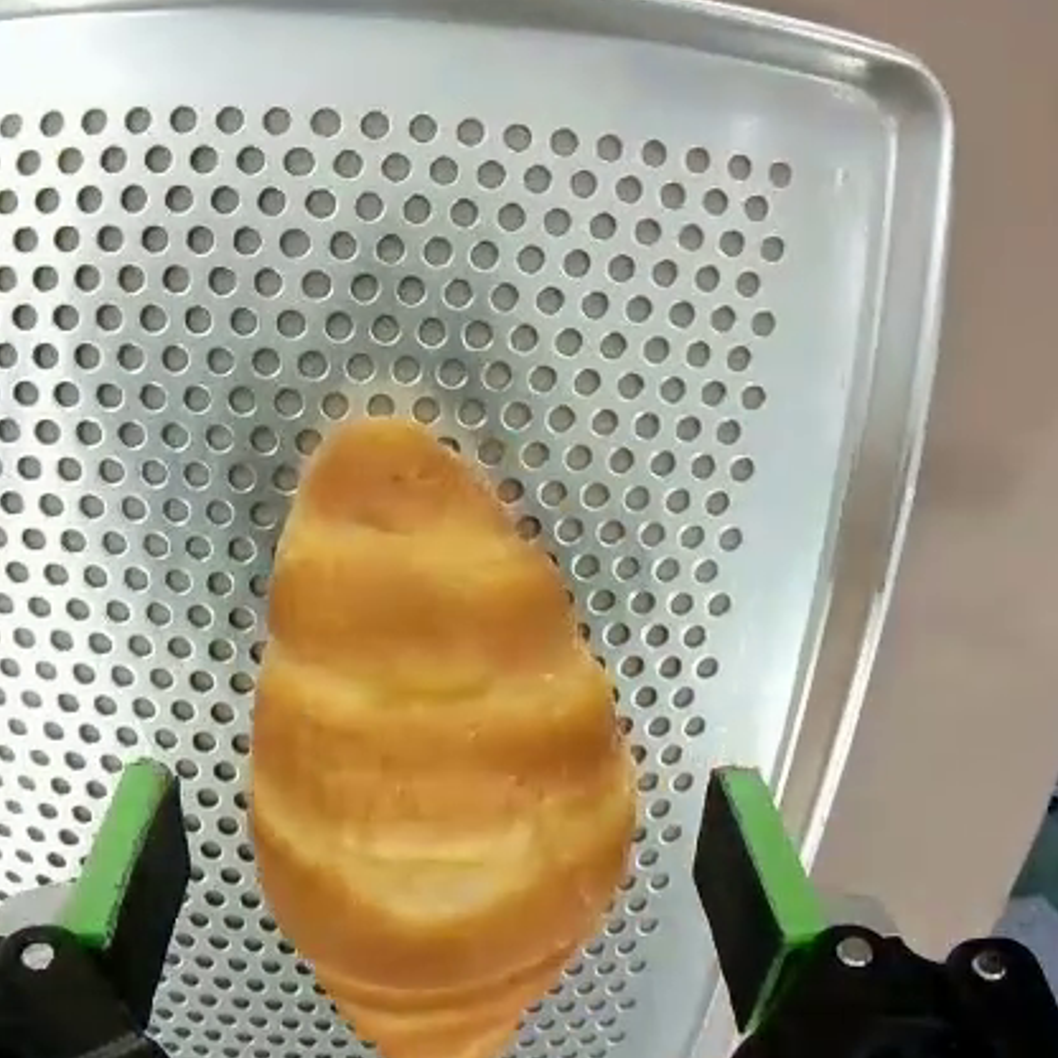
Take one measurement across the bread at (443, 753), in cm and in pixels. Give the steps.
Actual size ≈ 6.4 cm
Edge pixels: (253, 743), (631, 764)
Size in the image = √((631 - 253)² + (764 - 743)²) = 379 px
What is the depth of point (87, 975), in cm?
8.6
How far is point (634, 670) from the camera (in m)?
0.182
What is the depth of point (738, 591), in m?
0.177
